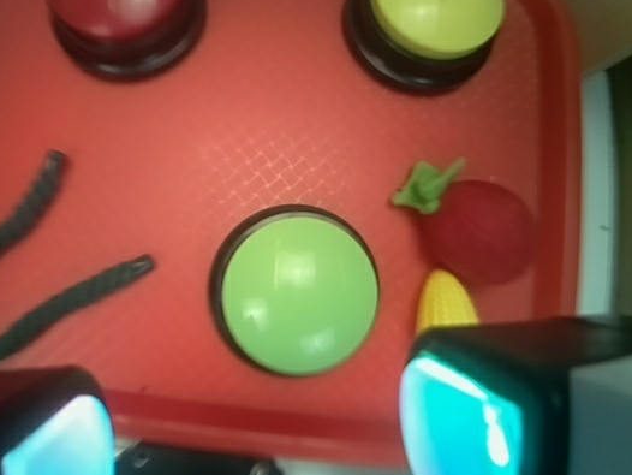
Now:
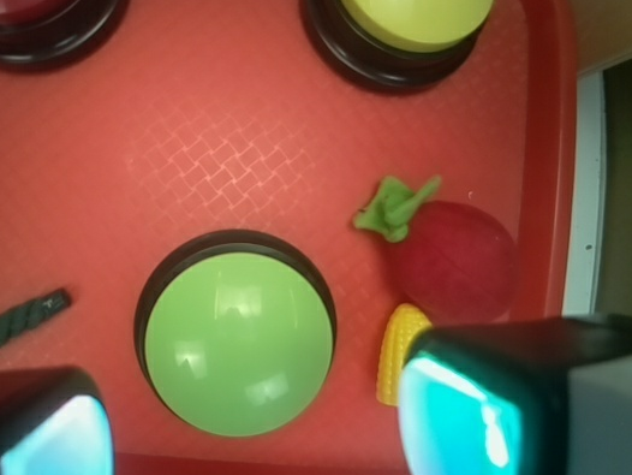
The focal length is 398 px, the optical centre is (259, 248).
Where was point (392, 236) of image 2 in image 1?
[425, 208]
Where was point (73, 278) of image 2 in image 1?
[157, 246]
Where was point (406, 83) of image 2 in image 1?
[433, 85]
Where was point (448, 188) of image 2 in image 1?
[473, 171]
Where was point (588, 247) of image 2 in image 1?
[601, 227]
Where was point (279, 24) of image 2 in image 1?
[325, 41]
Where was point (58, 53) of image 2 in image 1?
[148, 67]
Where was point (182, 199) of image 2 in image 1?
[247, 181]
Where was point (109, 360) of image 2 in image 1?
[185, 316]
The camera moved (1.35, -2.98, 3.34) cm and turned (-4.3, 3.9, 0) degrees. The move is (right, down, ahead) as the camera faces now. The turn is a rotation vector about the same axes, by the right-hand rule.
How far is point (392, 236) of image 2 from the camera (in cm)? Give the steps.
Match in image 1: (425, 208)
Lens distortion: small
With the camera's turn undone = (425, 208) rotated by (4.3, -3.9, 0) degrees = (396, 179)
Parallax in y = 179 - 236 = -57 px
Pixels from centre = 179 - 248 = -69 px
Depth = (focal length * move down - pixels from centre * move ahead) / parallax = (398 * (-2.98) - (-69) * 3.34) / (-57) = (-1186.04 - (-230.46)) / (-57) = -955.58 / (-57) = 16.8 cm
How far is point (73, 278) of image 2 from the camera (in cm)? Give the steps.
Match in image 1: (157, 246)
Lens distortion: small
With the camera's turn undone = (157, 246) rotated by (4.3, -3.9, 0) degrees = (127, 216)
Parallax in y = 216 - 278 = -62 px
Pixels from centre = 216 - 248 = -32 px
Depth = (focal length * move down - pixels from centre * move ahead) / parallax = (398 * (-2.98) - (-32) * 3.34) / (-62) = (-1186.04 - (-106.88)) / (-62) = -1079.16 / (-62) = 17.4 cm
